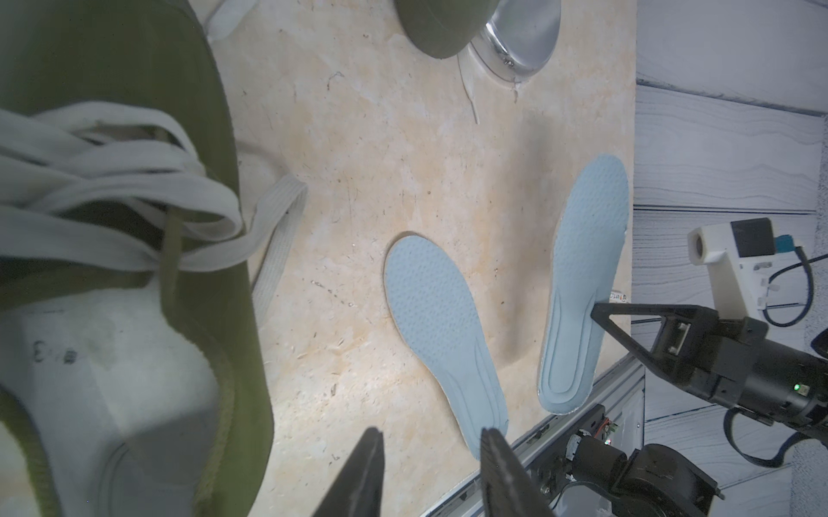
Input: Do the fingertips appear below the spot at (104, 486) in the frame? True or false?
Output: False.
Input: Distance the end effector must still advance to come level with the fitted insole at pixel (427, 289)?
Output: Depth-wise, along the approach, the fitted insole at pixel (427, 289) lies in front of the fingers by 162 mm.
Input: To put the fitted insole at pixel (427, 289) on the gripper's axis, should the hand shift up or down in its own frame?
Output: In the gripper's own frame, the vertical direction toward the fitted insole at pixel (427, 289) is down.
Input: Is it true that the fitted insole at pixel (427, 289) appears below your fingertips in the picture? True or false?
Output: False.
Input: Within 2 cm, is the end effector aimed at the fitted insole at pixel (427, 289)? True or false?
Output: False.
